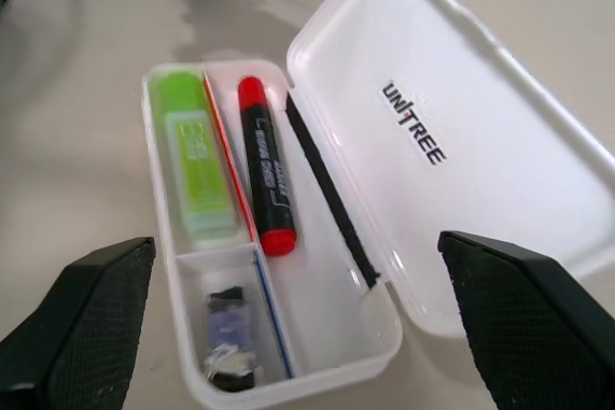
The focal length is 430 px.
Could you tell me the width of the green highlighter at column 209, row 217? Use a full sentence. The breadth of the green highlighter at column 209, row 217 is about 0.9 in.
